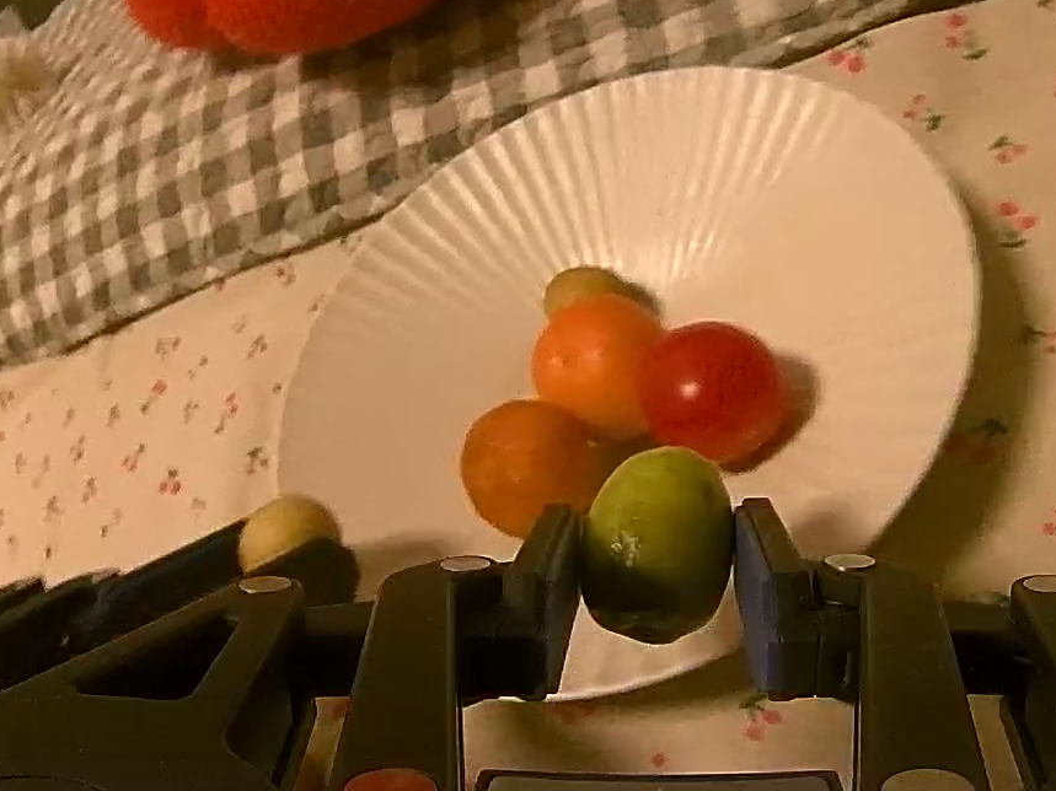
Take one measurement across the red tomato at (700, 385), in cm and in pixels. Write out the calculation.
True span ≈ 3.8 cm
Edge pixels: (642, 364), (787, 417)
Span in the image = √((787 − 642)² + (417 − 364)²) = 154 px
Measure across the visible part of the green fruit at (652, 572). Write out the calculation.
True span ≈ 2.9 cm
Edge pixels: (640, 640), (675, 449)
Span in the image = √((675 − 640)² + (640 − 449)²) = 194 px
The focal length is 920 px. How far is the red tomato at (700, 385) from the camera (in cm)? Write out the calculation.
Distance = focal length × true span ÷ span in the image = 920 × 3.8 ÷ 154 = 22.7 cm
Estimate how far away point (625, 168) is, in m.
0.309
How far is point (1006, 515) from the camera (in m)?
0.212
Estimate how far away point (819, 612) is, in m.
0.095
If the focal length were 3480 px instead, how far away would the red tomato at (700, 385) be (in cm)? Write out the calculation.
Distance = focal length × true span ÷ span in the image = 3480 × 3.8 ÷ 154 = 85.9 cm
